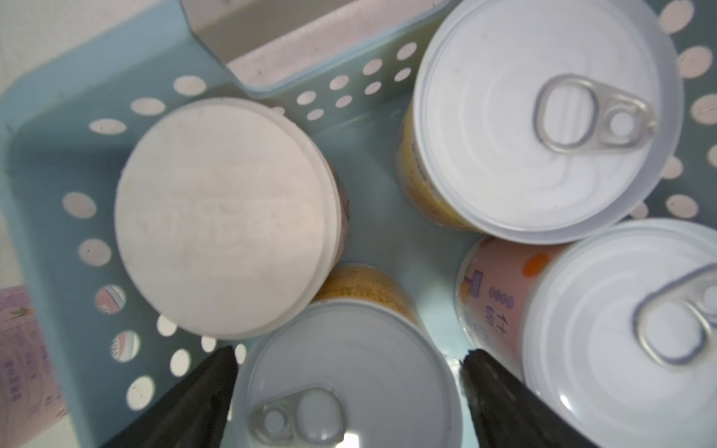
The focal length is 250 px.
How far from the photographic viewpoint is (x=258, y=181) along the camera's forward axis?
0.225 feet

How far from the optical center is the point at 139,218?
0.233 feet

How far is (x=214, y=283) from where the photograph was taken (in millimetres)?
72

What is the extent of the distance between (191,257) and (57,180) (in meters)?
0.047

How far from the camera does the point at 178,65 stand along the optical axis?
69 mm

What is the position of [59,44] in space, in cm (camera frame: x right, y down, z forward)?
(-18.0, -10.2, 15.4)

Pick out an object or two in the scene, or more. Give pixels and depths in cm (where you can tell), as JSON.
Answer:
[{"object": "yellow tin", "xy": [345, 387], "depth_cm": 8.4}, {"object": "light blue basket", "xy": [46, 155]}]

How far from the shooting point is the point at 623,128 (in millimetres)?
74

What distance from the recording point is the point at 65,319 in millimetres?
68

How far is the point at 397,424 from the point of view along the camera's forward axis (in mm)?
83

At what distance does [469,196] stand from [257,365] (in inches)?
3.36

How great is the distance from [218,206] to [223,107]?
2.5cm

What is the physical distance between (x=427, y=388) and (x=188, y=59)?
11.5 cm

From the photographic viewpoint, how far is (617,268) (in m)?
0.075

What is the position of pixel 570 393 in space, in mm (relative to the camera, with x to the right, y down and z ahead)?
(66, 49, 77)
